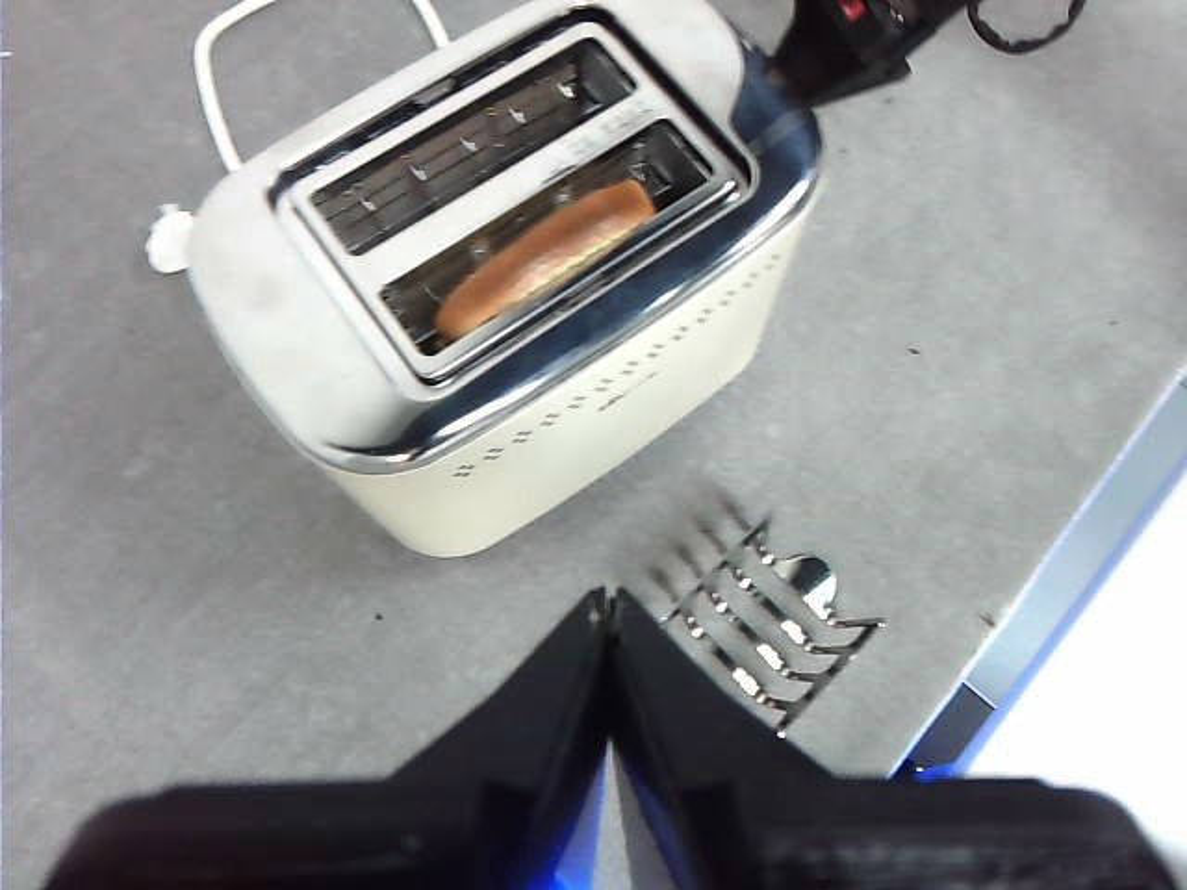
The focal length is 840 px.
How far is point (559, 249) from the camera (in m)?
0.324
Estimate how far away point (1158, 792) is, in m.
0.443
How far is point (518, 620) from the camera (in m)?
0.464
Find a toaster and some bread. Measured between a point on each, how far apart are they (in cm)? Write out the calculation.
Toaster: pixel (579, 186), depth ~ 35.8 cm
Bread: pixel (587, 227), depth ~ 32.8 cm
Difference in the image plane ~ 2.5 cm
Depth difference = 35.8 - 32.8 = 3.0 cm
Total distance = sqrt(difference in the image plane**2 + depth difference**2) = sqrt(2.5**2 + 3.0**2) = 3.9 cm
